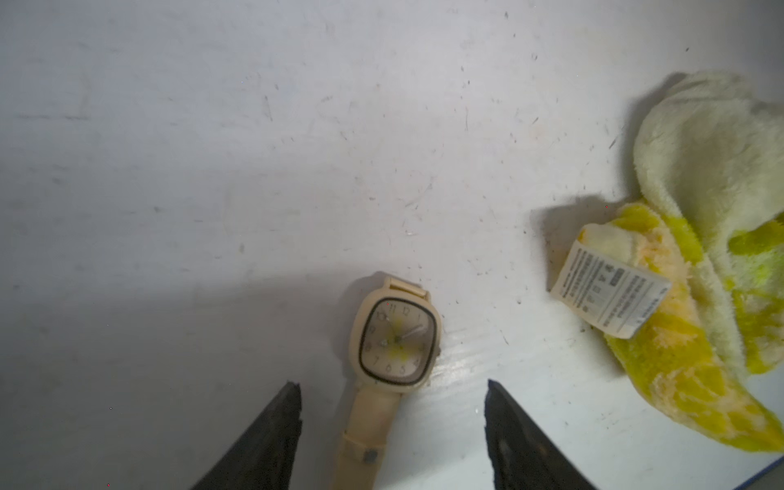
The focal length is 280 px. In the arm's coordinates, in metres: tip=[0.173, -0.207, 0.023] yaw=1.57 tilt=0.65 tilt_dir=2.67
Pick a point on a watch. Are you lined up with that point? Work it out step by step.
Watch: at (396, 332)
Spot straight below the gripper: (386, 389)
Error right in the picture ≈ 0.005 m
Error up in the picture ≈ 0.019 m
Picture right, in the arm's axes = (cos(yaw), sin(yaw)) = (cos(1.57), sin(1.57)) = (0.001, 1.000)
Picture up, in the arm's axes = (-sin(yaw), cos(yaw)) = (-1.000, 0.001)
Move = error right × picture right + error up × picture up = 0.005 × (0.001, 1.000) + 0.019 × (-1.000, 0.001) = (-0.019, 0.005) m
Goal = tip + move = (0.173, -0.207) + (-0.019, 0.005) = (0.154, -0.202) m
Distance to move = √((-0.019)² + 0.005²) = 0.01965 m
Lined up (within 0.02 m)? 0.01965 < 0.02, so yes
